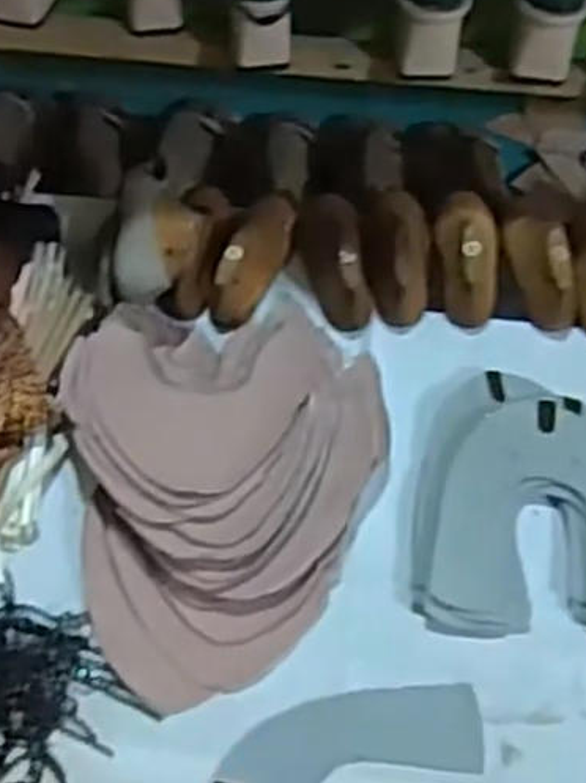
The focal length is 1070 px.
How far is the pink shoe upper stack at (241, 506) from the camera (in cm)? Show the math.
Edges: (159, 313), (159, 715)
True span ≈ 28.3 cm
Span in pixels = 715 - 313 = 402 px
Distance = focal length × true span / span in pixels = 1070 × 28.3 / 402 = 75.3 cm
